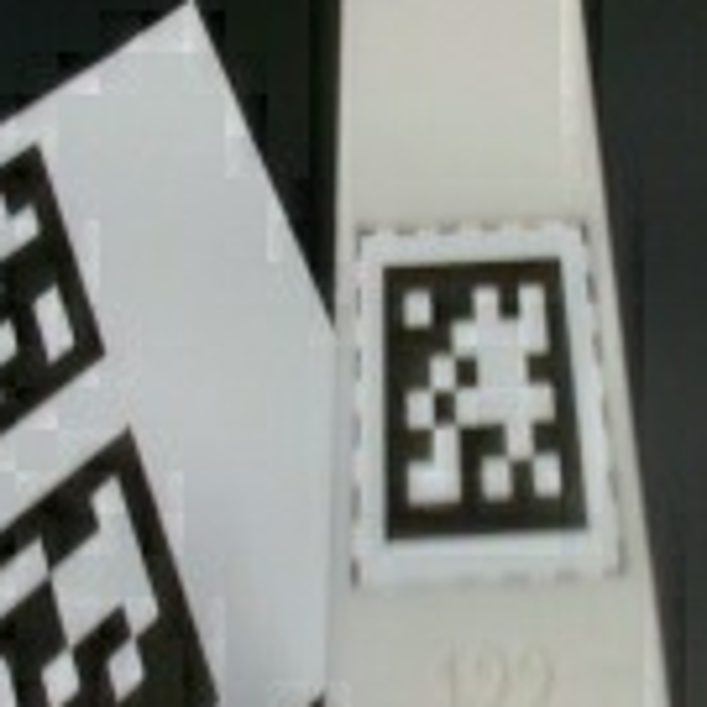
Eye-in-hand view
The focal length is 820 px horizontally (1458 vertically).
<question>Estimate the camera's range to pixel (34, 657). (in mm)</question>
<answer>190 mm</answer>
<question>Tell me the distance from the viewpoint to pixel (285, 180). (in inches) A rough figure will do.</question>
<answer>9 in</answer>
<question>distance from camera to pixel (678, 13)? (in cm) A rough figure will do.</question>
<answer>26 cm</answer>
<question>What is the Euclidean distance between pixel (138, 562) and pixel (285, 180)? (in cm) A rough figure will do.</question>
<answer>7 cm</answer>
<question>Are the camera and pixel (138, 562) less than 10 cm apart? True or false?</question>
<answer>false</answer>
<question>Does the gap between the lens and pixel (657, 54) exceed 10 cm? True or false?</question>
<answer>true</answer>
